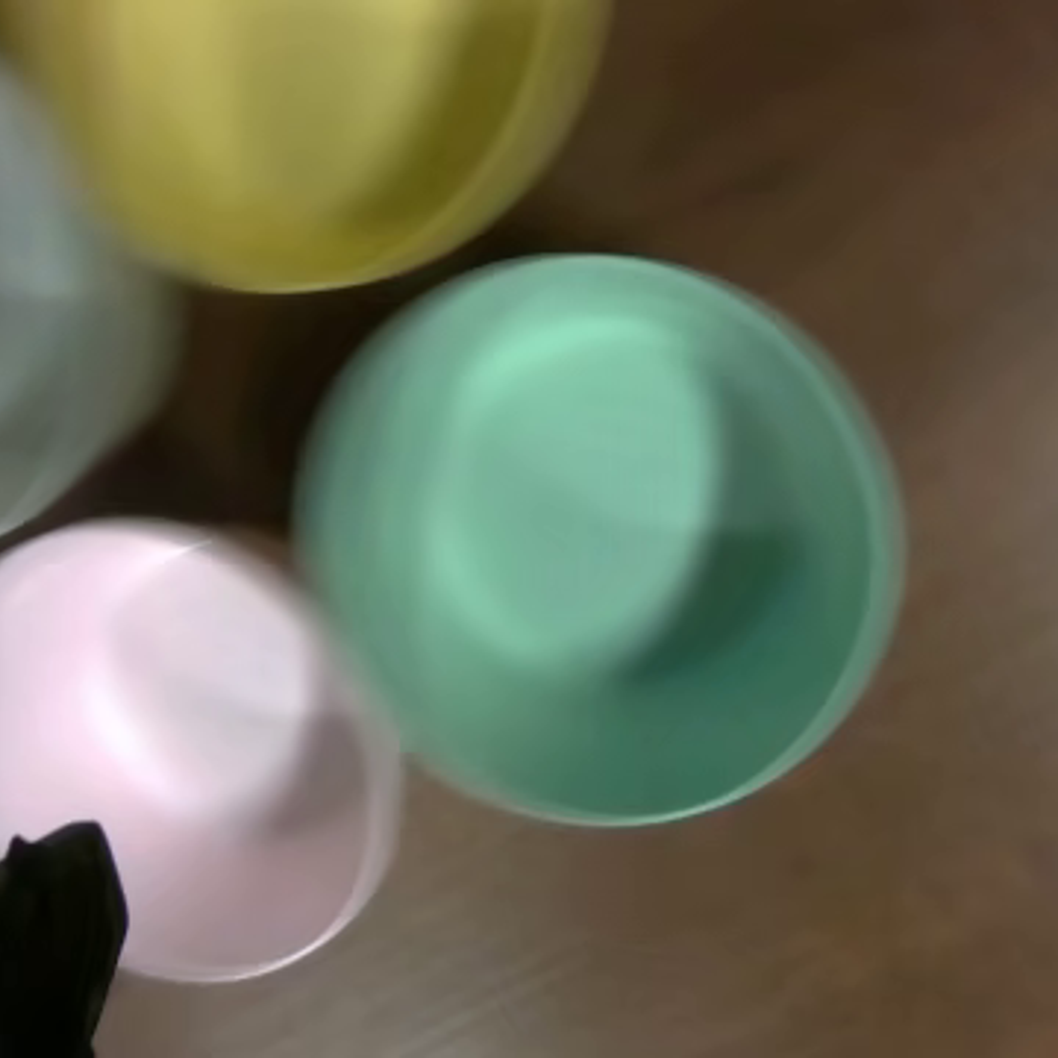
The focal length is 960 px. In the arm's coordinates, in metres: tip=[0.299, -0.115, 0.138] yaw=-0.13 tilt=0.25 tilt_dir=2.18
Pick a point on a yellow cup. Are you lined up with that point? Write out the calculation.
Yellow cup: at (304, 136)
Where the gripper would land: (683, 527)
Offset right in the picture ~ -0.092 m
Offset up in the picture ~ 0.092 m
Picture right, in the arm's axes = (cos(yaw), sin(yaw)) = (cos(-0.13), sin(-0.13)) = (0.992, -0.130)
Picture up, in the arm's axes = (-sin(yaw), cos(yaw)) = (0.130, 0.992)
Move = offset right * picture right + offset up * picture up = -0.092 * (0.992, -0.130) + 0.092 * (0.130, 0.992) = (-0.079, 0.103) m
Goal = tip + move = (0.299, -0.115) + (-0.079, 0.103) = (0.220, -0.012) m
Length of the move = sqrt((-0.079)**2 + 0.103**2) = 0.130 m
Lined up (within 0.02 m)? 0.130 >= 0.02, so no
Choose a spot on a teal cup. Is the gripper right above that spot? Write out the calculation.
Teal cup: at (603, 548)
Where the gripper would land: (683, 527)
Offset right in the picture ~ -0.019 m
Offset up in the picture ~ -0.006 m
Picture right, in the arm's axes = (cos(yaw), sin(yaw)) = (cos(-0.13), sin(-0.13)) = (0.992, -0.130)
Picture up, in the arm's axes = (-sin(yaw), cos(yaw)) = (0.130, 0.992)
Move = offset right * picture right + offset up * picture up = -0.019 * (0.992, -0.130) + (-0.006) * (0.130, 0.992) = (-0.020, -0.003) m
Goal = tip + move = (0.299, -0.115) + (-0.020, -0.003) = (0.279, -0.118) m
Length of the move = sqrt((-0.020)**2 + (-0.003)**2) = 0.02022 m
Lined up (within 0.02 m)? 0.02022 >= 0.02, so no
